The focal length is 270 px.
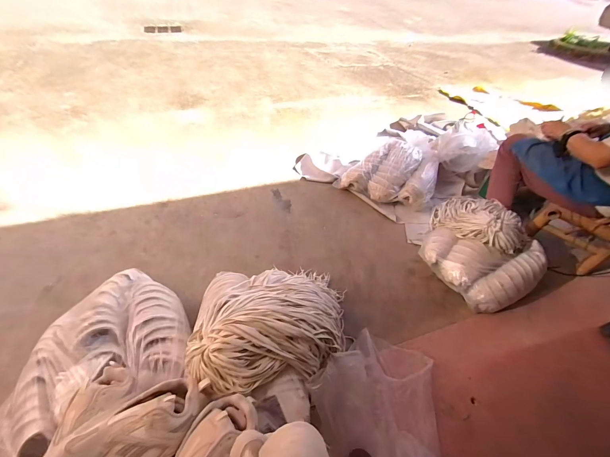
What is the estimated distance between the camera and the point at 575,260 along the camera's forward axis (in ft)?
4.670

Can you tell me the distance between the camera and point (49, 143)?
1.762m

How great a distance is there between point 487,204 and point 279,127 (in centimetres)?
146.5

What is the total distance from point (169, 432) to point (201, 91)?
260.8cm

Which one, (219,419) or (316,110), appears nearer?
(219,419)

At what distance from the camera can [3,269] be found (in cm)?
102.0

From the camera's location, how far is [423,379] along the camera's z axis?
33.15 inches

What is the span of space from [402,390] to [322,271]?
49.4cm

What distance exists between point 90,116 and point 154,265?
160.3 cm

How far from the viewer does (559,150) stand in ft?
3.922

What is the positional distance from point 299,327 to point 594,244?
1699 millimetres

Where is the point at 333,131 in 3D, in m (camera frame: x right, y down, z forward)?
(0.223, -0.757, 2.129)

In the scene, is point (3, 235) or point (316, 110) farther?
point (316, 110)

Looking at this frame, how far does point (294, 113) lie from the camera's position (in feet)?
7.425

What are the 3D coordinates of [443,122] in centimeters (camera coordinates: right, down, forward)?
(115.4, -88.2, 228.7)

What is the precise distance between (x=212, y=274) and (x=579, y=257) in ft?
5.876

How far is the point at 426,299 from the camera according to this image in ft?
3.529

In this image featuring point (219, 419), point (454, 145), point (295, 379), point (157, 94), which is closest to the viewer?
point (219, 419)

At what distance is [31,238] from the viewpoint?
1.127m

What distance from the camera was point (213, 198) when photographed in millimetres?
1413

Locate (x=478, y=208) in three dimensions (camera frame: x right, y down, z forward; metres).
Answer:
(0.762, -0.086, 1.203)

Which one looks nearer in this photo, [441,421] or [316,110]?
[441,421]

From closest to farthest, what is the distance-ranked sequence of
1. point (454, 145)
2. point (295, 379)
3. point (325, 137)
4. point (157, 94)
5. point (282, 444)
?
1. point (282, 444)
2. point (295, 379)
3. point (454, 145)
4. point (325, 137)
5. point (157, 94)
